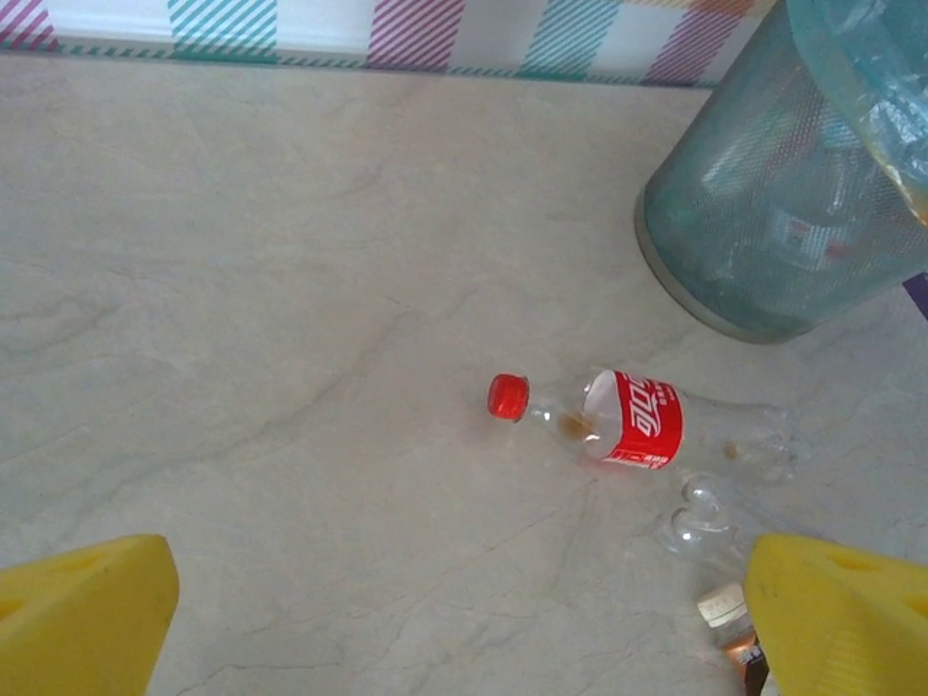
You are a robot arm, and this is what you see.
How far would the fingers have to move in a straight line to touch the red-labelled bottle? Approx. 31.0 cm.
